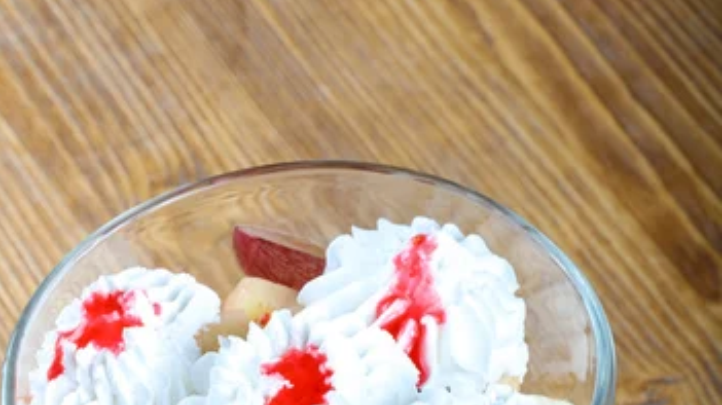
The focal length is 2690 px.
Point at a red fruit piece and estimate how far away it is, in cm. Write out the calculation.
Location: (276, 255)
Edges: (233, 241), (321, 272)
Size in the image = sqrt((321 - 233)^2 + (272 - 241)^2) = 93 px
True size: about 1.9 cm
Distance = focal length * true size / size in the image = 2690 * 1.9 / 93 = 55.0 cm
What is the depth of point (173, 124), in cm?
67.6
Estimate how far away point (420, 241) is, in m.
0.503
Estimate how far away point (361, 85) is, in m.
0.681
